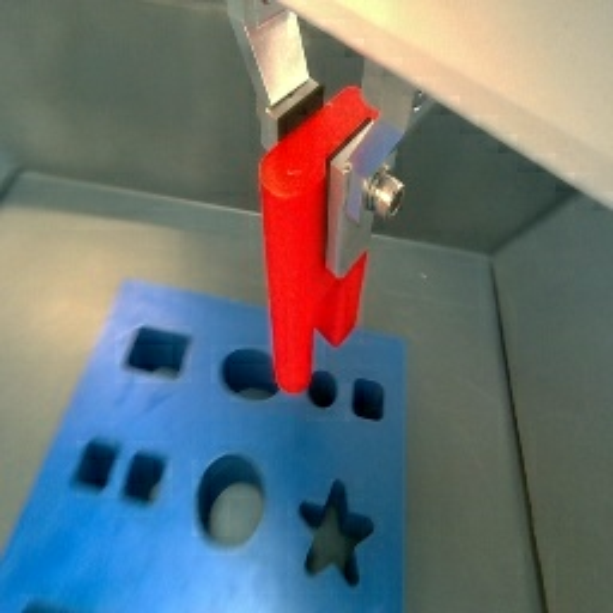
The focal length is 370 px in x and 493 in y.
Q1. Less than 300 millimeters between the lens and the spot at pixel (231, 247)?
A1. No

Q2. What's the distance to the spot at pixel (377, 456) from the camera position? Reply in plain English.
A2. The depth is 250 millimeters.

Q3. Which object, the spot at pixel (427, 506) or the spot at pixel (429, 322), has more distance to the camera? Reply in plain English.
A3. The spot at pixel (429, 322) is farther.

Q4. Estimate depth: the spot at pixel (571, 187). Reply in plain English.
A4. Around 344 millimeters.

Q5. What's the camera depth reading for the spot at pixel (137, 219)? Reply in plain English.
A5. It's 406 millimeters away.

